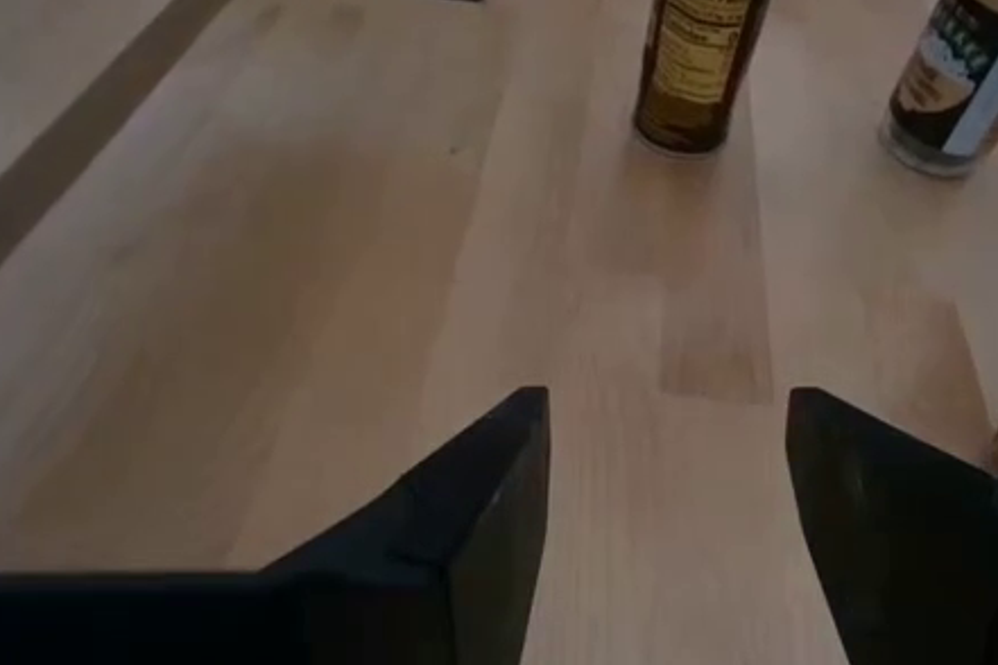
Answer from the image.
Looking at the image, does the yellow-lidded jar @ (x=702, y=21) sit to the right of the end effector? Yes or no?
Yes
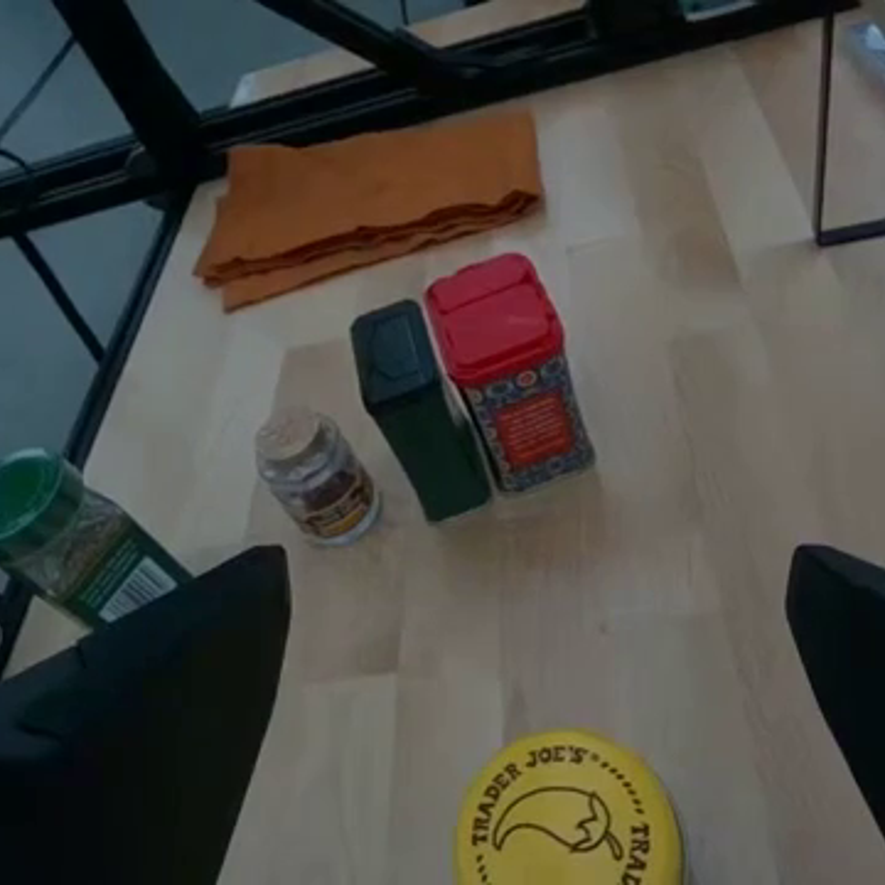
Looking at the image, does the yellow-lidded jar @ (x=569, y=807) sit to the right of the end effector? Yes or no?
Yes
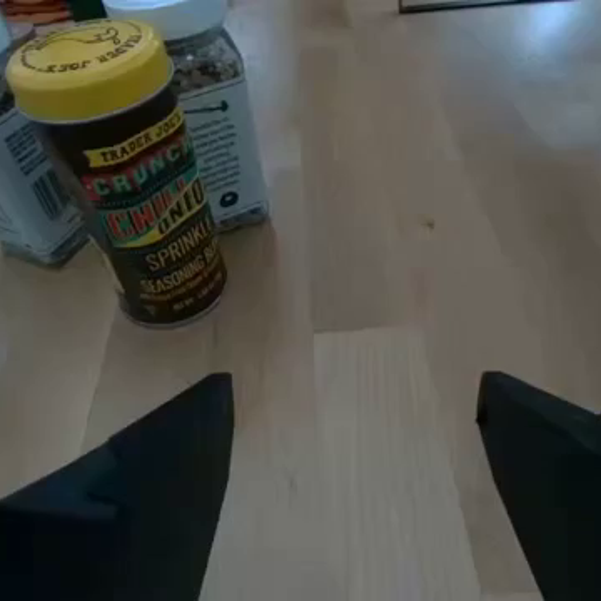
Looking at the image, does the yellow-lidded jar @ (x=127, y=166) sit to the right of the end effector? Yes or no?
No
